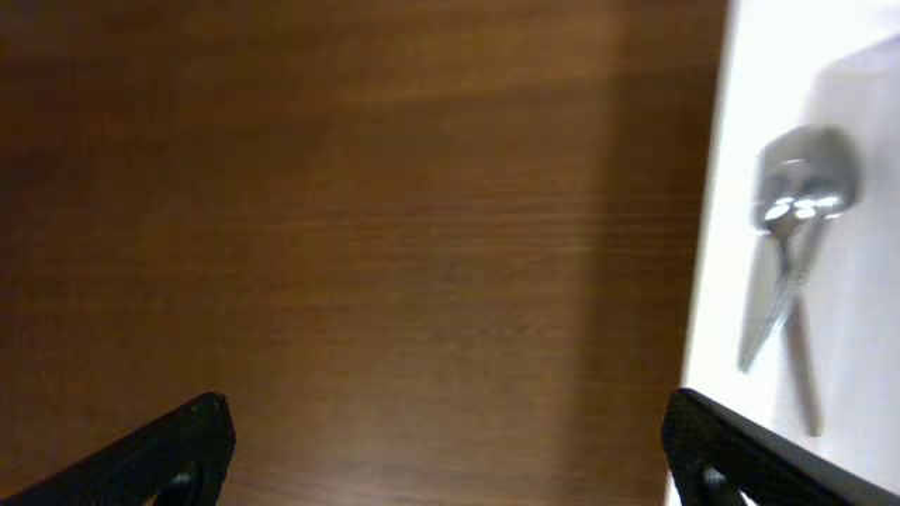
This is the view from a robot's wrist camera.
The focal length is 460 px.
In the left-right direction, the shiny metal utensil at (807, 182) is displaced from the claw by 7 in to the right.
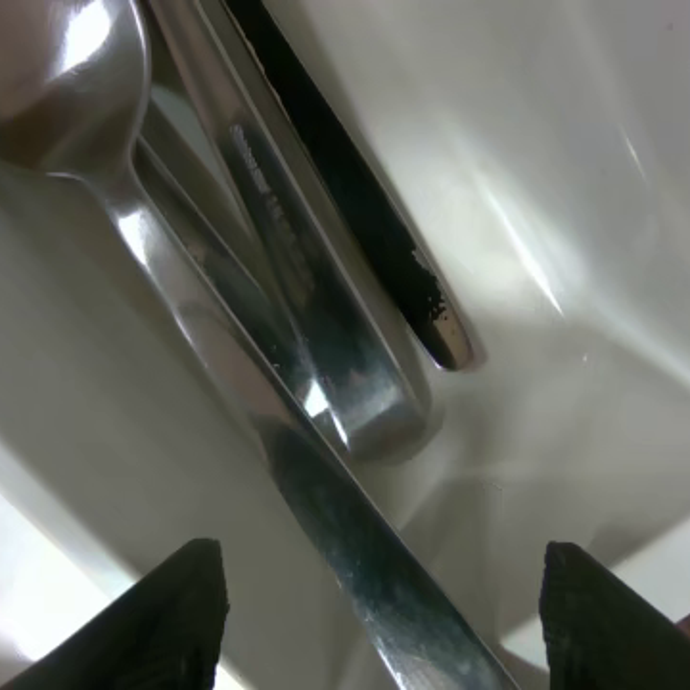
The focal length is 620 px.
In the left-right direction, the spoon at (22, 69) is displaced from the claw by 2 in to the left.
